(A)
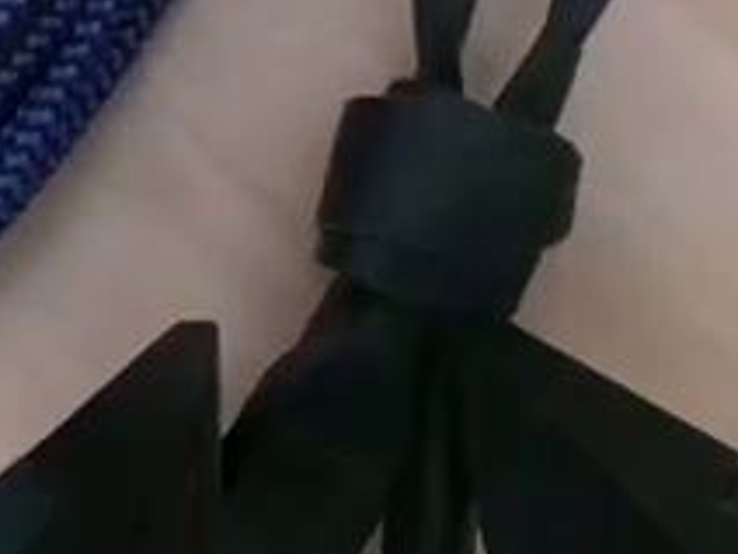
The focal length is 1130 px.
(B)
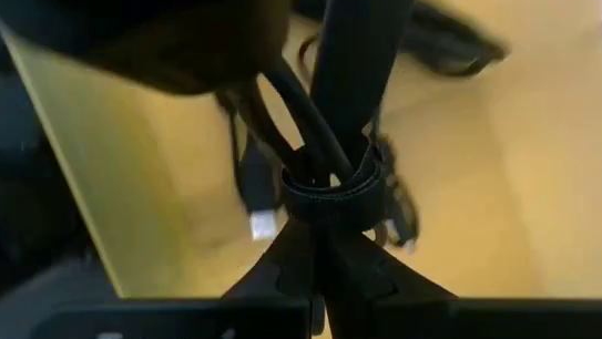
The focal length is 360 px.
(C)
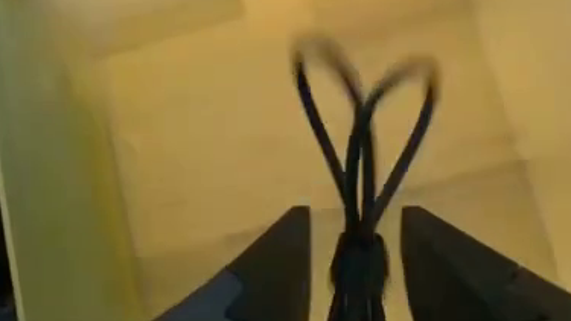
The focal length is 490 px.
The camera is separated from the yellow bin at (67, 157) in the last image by 20.1 cm.
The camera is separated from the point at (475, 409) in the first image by 10.2 cm.
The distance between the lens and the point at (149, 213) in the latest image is 21.4 cm.
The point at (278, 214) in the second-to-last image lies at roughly 18.6 cm from the camera.
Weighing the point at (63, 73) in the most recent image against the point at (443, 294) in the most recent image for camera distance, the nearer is the point at (443, 294) in the most recent image.
